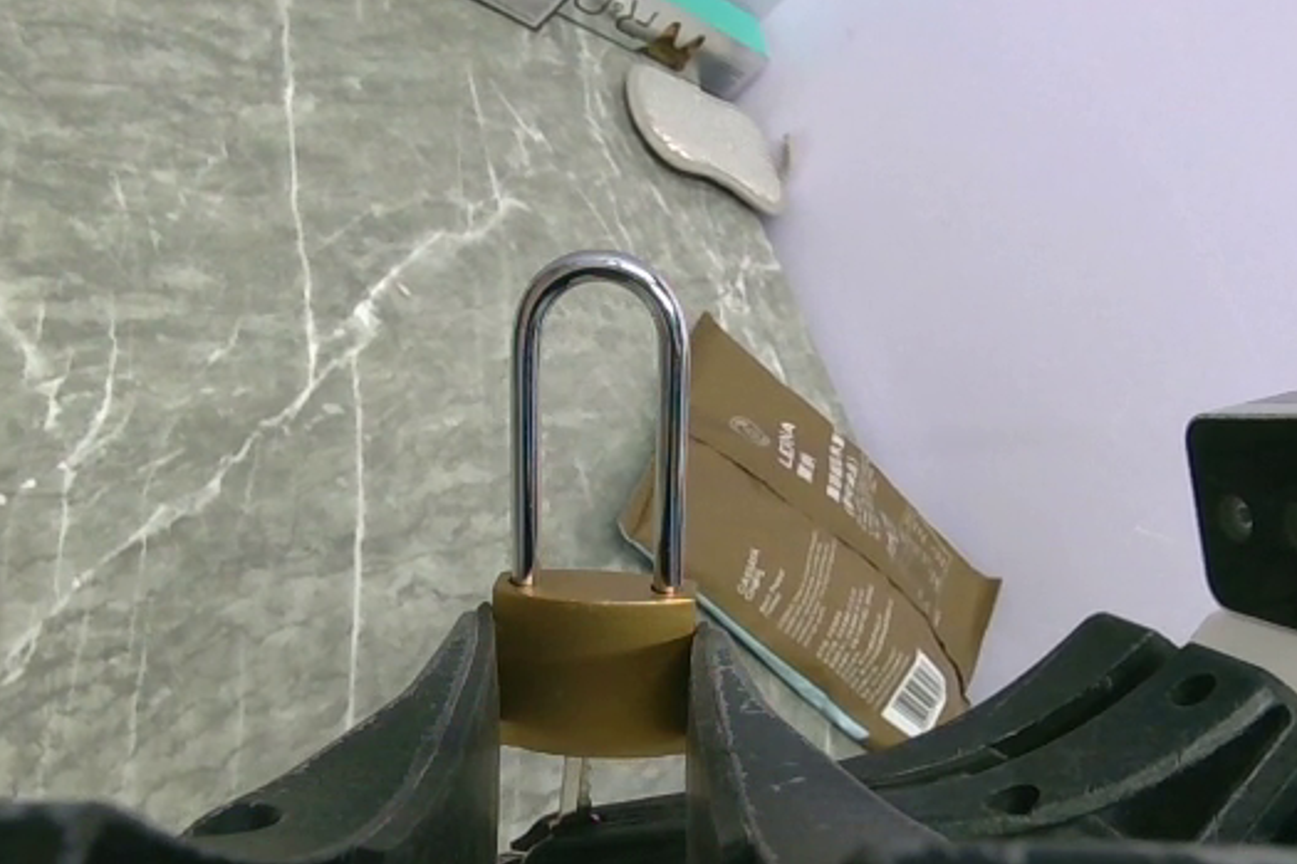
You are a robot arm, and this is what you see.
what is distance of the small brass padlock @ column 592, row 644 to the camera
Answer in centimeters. 13.7 centimeters
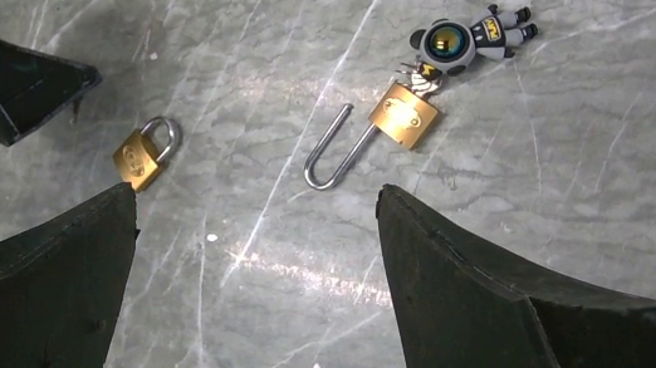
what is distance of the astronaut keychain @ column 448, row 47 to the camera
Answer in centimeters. 24.7 centimeters
